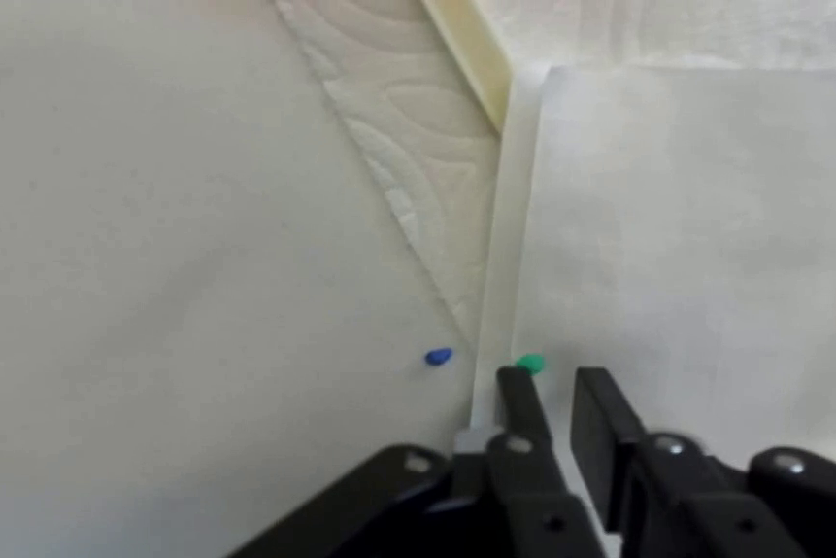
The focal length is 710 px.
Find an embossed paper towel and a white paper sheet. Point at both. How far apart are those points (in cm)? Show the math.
Embossed paper towel: pixel (367, 39), depth ≈ 15.1 cm
White paper sheet: pixel (778, 260), depth ≈ 17.6 cm
Difference across the image ≈ 10.9 cm
Depth difference = 17.6 − 15.1 = 2.5 cm
Straight-line distance = √(difference across the image² + depth difference²) = √(10.9² + 2.5²) = 11.2 cm
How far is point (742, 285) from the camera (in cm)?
17.9
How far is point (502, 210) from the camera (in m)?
0.17
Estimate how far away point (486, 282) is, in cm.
17.8
